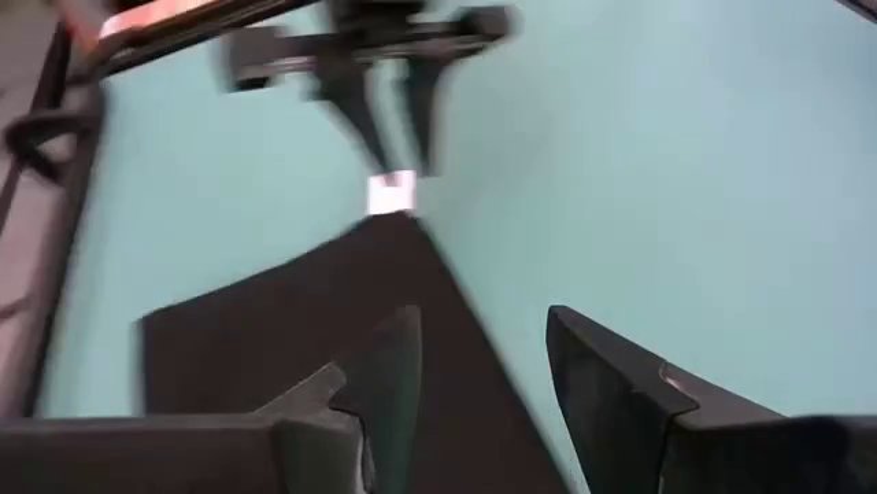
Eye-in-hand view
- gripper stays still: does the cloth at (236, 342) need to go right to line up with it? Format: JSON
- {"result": true}
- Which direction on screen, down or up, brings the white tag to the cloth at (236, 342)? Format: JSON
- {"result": "down"}
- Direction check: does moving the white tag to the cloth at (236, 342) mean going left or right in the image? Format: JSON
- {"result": "left"}
